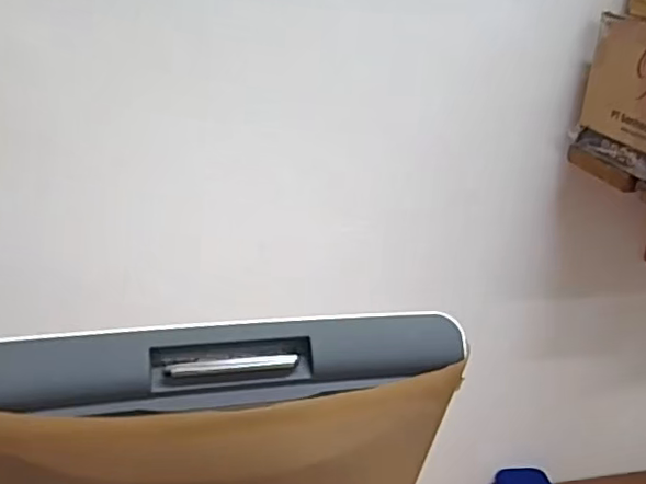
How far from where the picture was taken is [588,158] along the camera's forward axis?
82.2 cm

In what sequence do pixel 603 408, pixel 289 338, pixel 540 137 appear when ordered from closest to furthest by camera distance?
pixel 289 338, pixel 540 137, pixel 603 408

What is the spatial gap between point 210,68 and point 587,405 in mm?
886

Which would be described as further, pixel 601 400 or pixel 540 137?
pixel 601 400

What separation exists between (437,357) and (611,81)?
0.417 meters

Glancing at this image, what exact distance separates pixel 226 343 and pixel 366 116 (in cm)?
52.4

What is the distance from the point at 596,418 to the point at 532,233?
422 mm

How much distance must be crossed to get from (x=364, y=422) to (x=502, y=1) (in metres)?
0.581

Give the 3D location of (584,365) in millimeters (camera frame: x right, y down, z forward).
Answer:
(490, 231, 1168)

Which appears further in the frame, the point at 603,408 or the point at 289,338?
the point at 603,408

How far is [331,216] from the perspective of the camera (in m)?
1.054

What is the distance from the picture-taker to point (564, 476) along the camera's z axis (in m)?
1.131

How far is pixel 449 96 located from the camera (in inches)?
36.91

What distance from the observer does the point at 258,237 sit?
3.828 ft

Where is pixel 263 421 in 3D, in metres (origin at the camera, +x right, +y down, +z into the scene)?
(-0.048, 0.153, 0.551)

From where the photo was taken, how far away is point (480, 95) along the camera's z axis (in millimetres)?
921

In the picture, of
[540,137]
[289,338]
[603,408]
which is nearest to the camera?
[289,338]

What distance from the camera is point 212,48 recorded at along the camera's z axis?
3.680 ft

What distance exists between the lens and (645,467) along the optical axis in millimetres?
1181

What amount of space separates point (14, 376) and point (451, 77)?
0.662 m

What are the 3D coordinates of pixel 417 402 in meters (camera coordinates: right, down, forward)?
(0.088, 0.149, 0.586)

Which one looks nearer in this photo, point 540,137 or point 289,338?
point 289,338

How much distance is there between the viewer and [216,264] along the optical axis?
1.234 m
